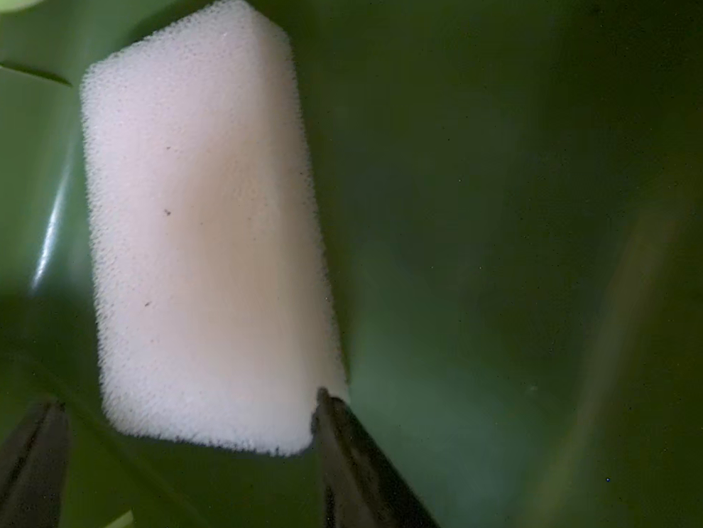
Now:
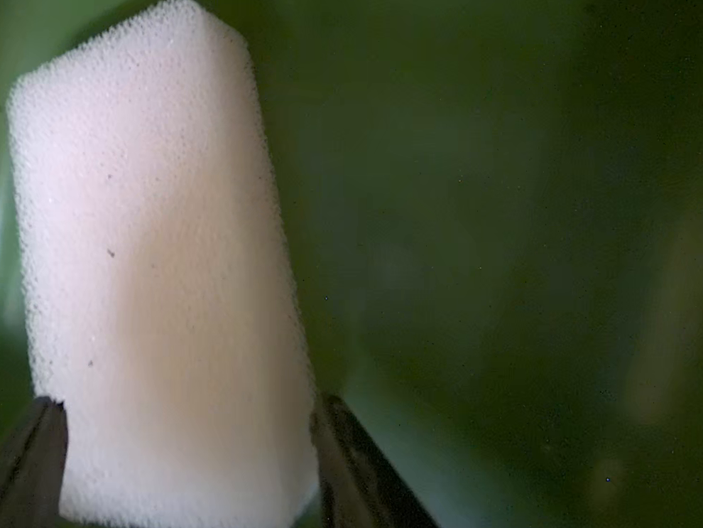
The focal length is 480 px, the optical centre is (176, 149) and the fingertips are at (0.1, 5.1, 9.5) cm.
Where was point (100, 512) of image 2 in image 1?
[151, 427]
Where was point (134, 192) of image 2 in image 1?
[188, 162]
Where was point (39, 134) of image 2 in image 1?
[107, 112]
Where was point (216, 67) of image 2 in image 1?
[262, 57]
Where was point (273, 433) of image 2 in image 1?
[299, 363]
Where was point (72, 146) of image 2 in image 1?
[136, 123]
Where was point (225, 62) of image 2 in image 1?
[270, 53]
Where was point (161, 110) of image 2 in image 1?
[214, 93]
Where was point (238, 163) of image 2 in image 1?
[278, 140]
